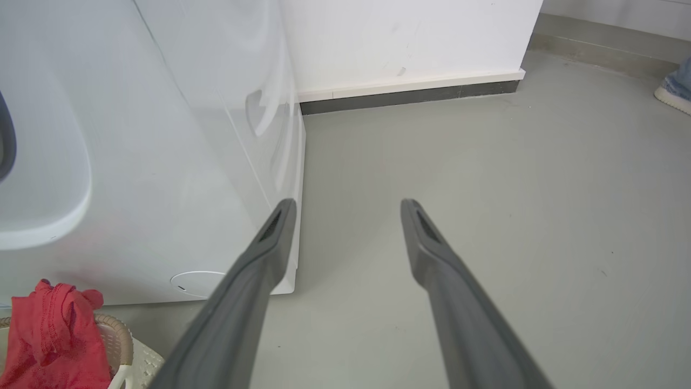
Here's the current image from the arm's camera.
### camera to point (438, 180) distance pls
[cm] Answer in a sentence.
Along the camera's viewing axis, point (438, 180) is 62.8 cm out.

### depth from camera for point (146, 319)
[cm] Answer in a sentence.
From where the picture was taken, point (146, 319) is about 45.6 cm away.

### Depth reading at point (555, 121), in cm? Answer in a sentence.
Point (555, 121) is at a depth of 73.6 cm.

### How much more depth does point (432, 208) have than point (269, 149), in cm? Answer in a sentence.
The range offset of point (432, 208) beyond point (269, 149) is 18.7 cm.

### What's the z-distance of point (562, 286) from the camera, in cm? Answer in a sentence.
The z-distance from the camera to point (562, 286) is 44.4 cm.

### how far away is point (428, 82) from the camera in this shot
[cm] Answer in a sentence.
The photo places point (428, 82) at a depth of 78.6 cm.

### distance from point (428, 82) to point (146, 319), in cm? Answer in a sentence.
In the real scene, point (428, 82) and point (146, 319) are separated by 87.3 cm, point to point.

